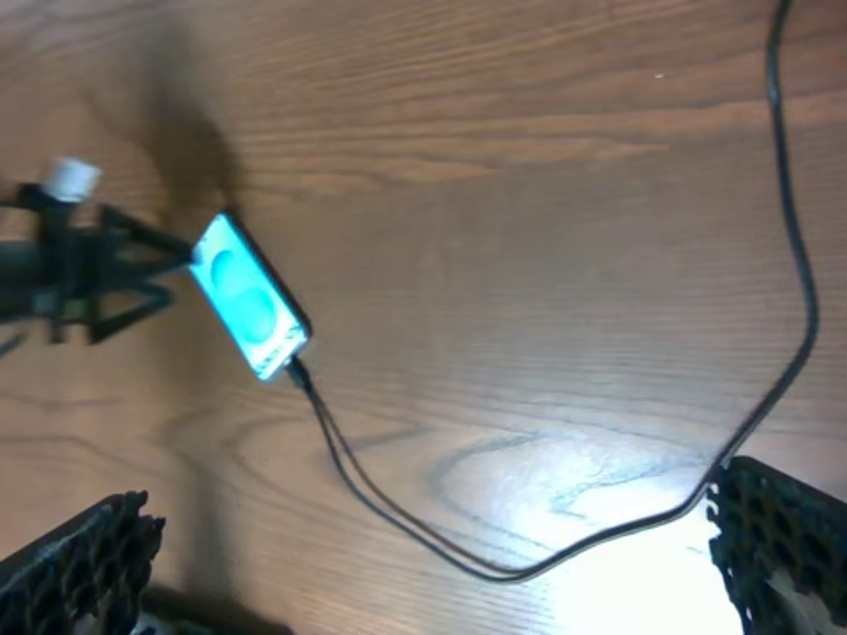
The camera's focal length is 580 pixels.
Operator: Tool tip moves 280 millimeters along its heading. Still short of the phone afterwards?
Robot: Yes
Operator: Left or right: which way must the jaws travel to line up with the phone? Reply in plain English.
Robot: Going by the photo, left.
